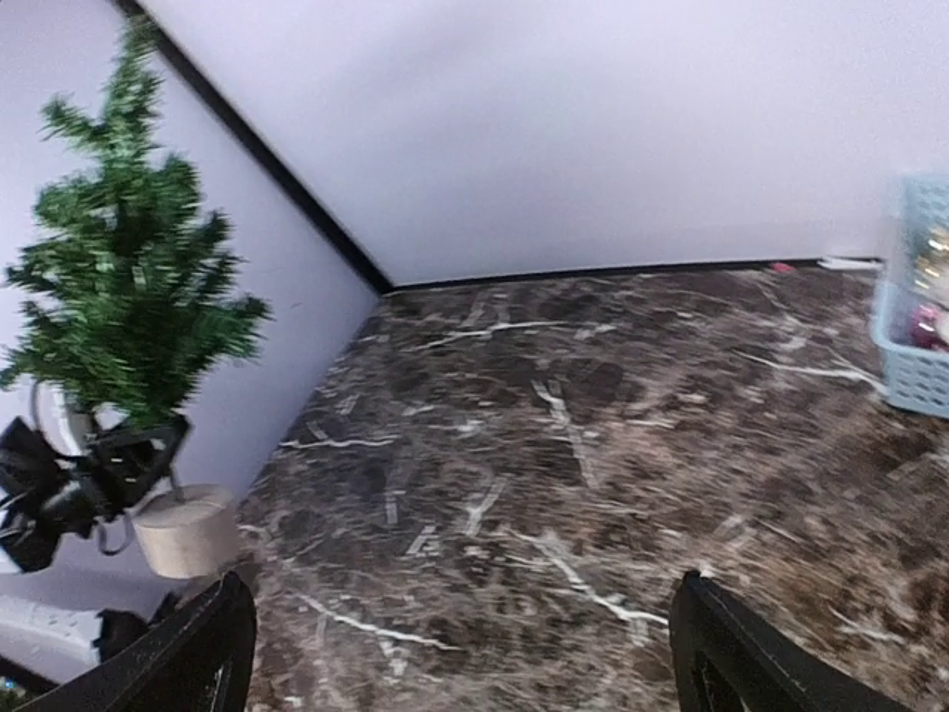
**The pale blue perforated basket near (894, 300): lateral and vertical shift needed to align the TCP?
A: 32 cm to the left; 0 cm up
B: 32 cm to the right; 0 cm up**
B

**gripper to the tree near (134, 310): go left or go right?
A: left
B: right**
A

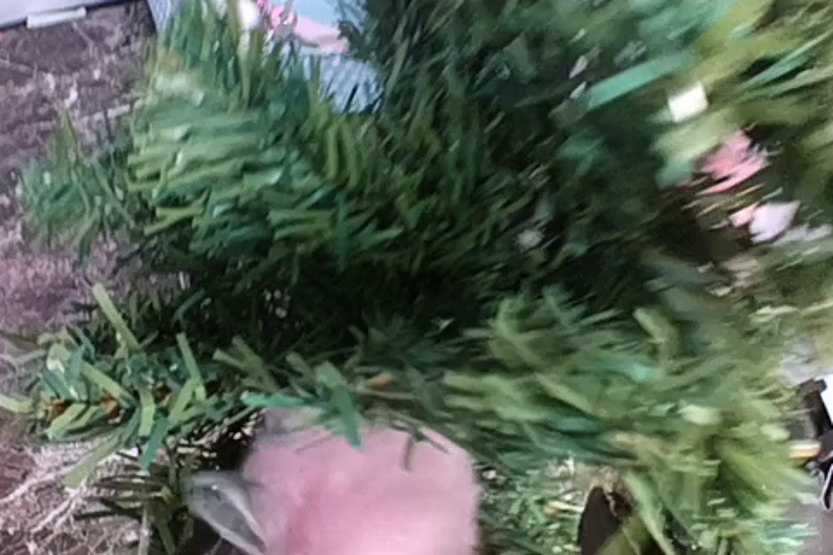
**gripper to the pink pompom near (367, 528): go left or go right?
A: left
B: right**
A

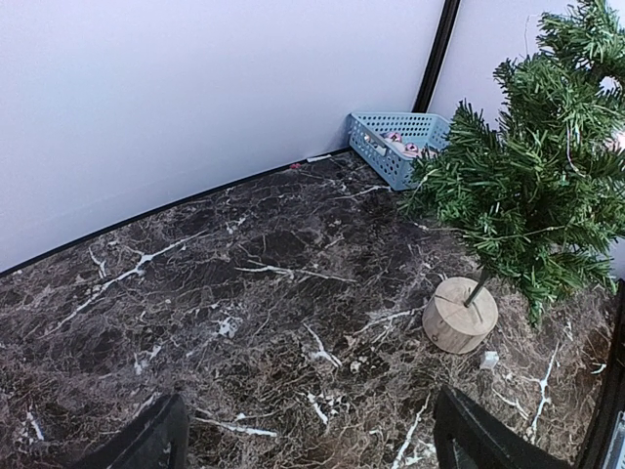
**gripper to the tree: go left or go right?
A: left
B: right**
B

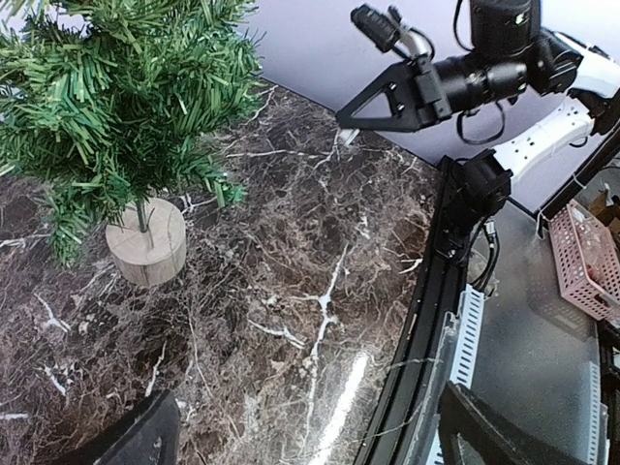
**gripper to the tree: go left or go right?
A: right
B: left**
B

